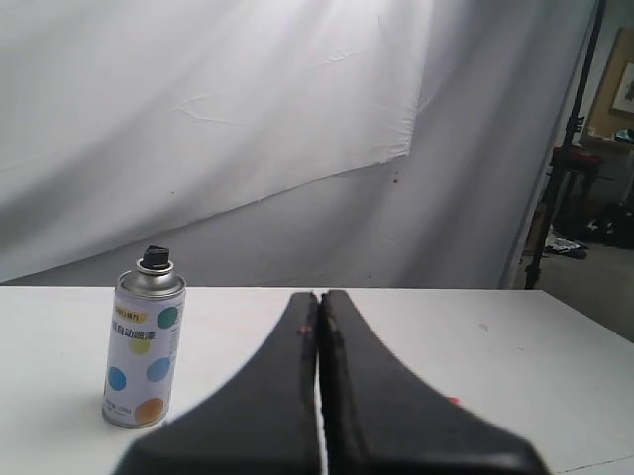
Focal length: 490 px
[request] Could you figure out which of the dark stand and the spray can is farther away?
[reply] dark stand
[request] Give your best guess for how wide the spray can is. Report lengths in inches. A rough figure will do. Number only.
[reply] 2
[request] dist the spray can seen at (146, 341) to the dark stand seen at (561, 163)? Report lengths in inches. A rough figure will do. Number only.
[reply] 48
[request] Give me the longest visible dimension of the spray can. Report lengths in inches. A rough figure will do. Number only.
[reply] 6
